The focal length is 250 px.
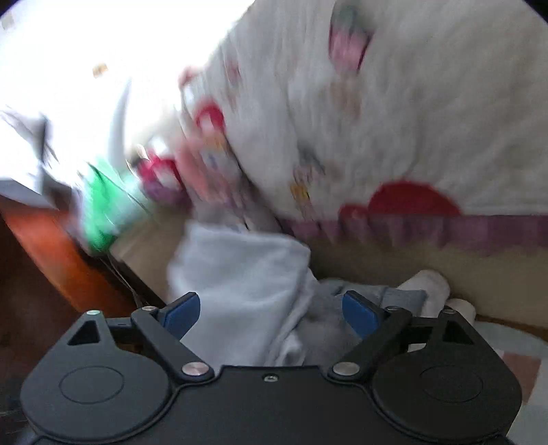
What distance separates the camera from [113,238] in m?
0.524

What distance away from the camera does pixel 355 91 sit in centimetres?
21.4

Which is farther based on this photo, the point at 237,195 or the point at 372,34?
the point at 237,195

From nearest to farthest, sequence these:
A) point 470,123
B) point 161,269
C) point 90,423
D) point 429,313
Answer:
point 90,423
point 470,123
point 429,313
point 161,269

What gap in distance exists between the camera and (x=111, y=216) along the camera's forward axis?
20.11 inches

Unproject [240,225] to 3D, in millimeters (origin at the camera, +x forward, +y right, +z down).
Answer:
(511, -62, -30)

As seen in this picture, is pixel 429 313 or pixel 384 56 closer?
pixel 384 56

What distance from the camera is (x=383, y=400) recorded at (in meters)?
0.042

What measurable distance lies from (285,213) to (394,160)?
252 millimetres

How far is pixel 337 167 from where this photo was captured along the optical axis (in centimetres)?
30.6

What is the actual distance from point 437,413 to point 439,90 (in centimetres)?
21.8

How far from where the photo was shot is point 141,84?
665 mm

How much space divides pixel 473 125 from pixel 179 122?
0.668 metres

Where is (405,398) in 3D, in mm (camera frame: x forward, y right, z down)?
(41, 29, 34)

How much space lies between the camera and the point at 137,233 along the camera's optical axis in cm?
56.4

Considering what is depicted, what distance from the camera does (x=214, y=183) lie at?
0.512 metres

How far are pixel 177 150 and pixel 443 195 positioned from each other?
0.522m

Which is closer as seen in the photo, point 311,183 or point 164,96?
point 311,183

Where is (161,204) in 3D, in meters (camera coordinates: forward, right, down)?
(0.569, -0.265, -0.086)

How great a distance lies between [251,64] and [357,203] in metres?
0.260

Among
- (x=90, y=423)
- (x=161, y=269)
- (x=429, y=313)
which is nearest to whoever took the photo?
(x=90, y=423)

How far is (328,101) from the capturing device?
248 mm

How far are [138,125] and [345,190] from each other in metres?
0.702
